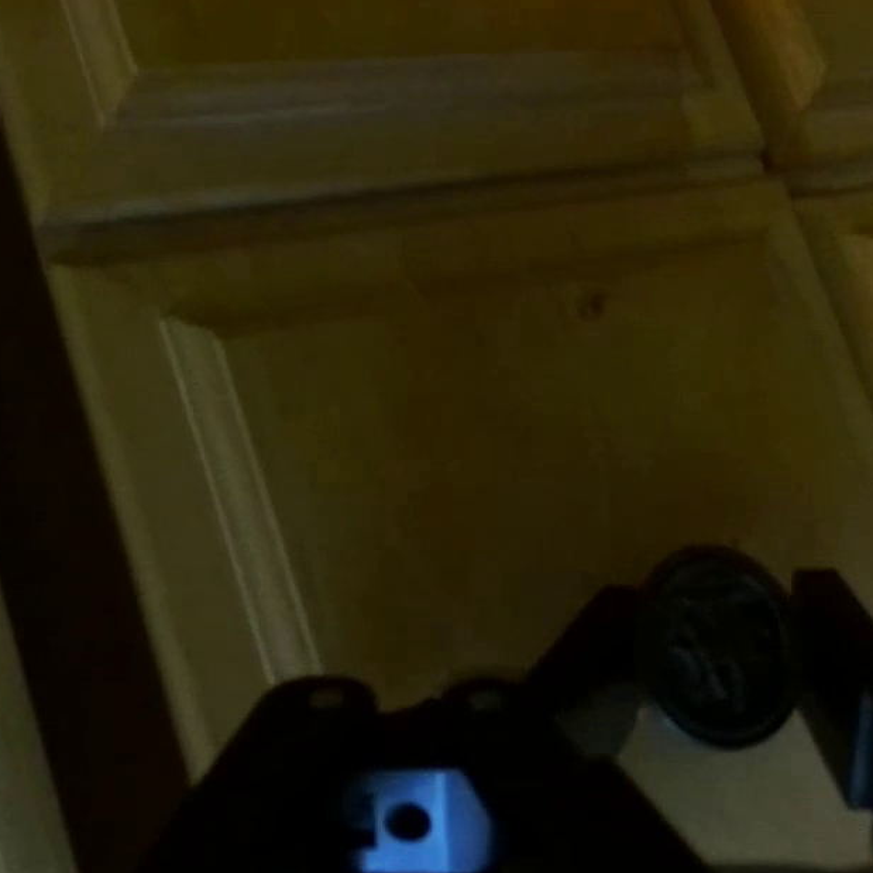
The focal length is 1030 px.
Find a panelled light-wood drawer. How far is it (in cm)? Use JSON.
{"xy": [198, 100], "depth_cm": 16.4}
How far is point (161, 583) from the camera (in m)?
0.15
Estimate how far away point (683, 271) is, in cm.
20.1
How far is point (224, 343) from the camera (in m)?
0.16
